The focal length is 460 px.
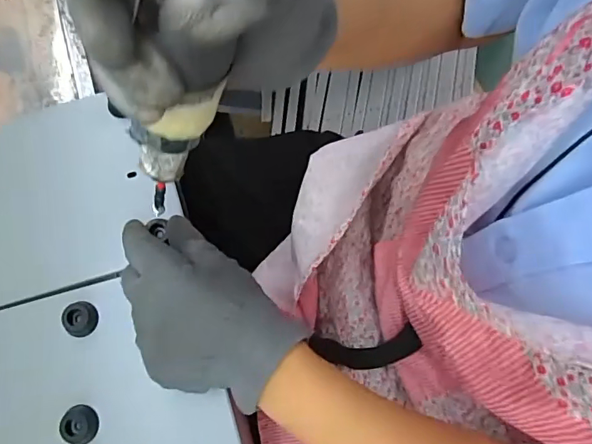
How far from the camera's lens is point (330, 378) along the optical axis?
278mm

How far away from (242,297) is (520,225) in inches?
5.73

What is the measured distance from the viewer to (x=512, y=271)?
0.240 m

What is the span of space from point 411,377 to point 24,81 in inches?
16.67

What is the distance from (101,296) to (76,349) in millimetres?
40

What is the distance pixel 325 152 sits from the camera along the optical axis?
49.8 cm

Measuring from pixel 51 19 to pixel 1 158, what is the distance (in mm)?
158

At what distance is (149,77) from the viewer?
16.3 cm

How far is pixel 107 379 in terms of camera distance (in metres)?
0.304

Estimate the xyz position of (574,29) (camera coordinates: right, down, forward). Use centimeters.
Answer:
(10.7, -7.6, 20.7)

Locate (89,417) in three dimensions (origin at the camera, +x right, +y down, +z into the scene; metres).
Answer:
(-0.138, 0.130, 0.286)

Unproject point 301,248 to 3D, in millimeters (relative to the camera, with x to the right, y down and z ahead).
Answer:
(1, 26, 457)

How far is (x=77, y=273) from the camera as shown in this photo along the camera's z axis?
1.045ft

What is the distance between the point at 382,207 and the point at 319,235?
0.081m

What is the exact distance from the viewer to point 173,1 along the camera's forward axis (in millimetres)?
137

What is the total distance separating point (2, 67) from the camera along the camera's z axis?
382mm

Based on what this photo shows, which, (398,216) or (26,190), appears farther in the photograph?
(398,216)

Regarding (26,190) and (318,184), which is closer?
(26,190)

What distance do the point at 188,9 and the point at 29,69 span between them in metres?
0.334

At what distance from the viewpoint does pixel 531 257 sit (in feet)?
0.757
